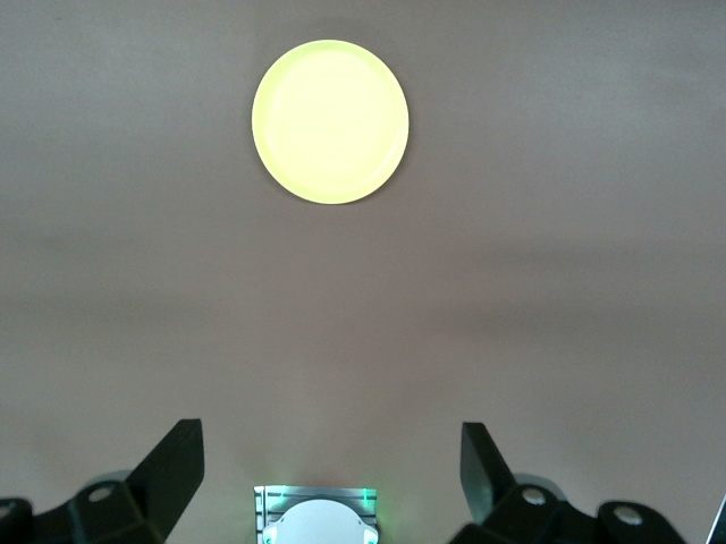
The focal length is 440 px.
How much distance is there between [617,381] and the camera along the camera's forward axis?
640 mm

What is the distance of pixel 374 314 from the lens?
60.4 centimetres

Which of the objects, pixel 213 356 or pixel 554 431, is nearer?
pixel 213 356

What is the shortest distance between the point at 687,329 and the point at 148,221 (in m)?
0.755

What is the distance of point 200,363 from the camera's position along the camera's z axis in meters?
0.620

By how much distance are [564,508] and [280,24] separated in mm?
545

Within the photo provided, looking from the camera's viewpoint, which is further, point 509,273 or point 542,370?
point 542,370

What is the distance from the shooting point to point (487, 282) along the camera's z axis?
594 mm

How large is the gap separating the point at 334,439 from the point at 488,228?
382 millimetres

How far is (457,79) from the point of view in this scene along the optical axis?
522mm

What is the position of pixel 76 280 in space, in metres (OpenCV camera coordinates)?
(-0.387, 0.009, 0.582)

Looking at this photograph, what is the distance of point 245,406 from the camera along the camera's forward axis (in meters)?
0.641

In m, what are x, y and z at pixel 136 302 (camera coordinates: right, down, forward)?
(-0.311, 0.038, 0.592)

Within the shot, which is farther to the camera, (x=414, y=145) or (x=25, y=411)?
(x=25, y=411)

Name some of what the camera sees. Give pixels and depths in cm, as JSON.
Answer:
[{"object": "yellow plate", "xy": [329, 121], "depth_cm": 53.2}]

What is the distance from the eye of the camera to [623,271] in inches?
23.35

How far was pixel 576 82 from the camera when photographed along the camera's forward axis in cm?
52.5

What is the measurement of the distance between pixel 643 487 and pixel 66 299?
910mm
